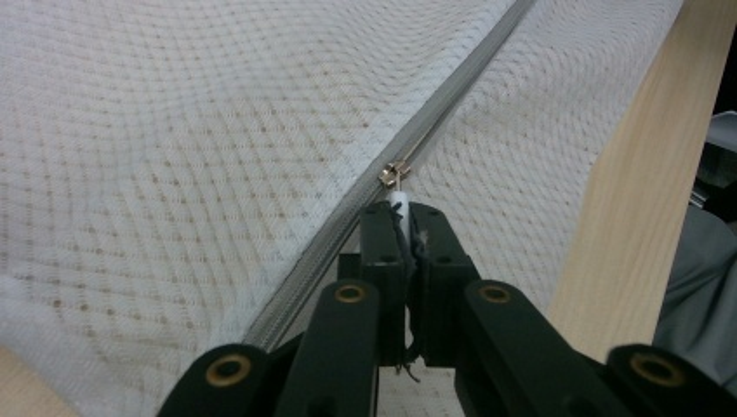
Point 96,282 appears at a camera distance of 11.7 cm.
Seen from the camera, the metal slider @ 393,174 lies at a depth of 12.9 cm.
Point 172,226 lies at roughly 12.9 cm from the camera.
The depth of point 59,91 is 14.5 cm.
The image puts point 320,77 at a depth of 16.2 cm.
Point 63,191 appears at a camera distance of 12.9 cm.
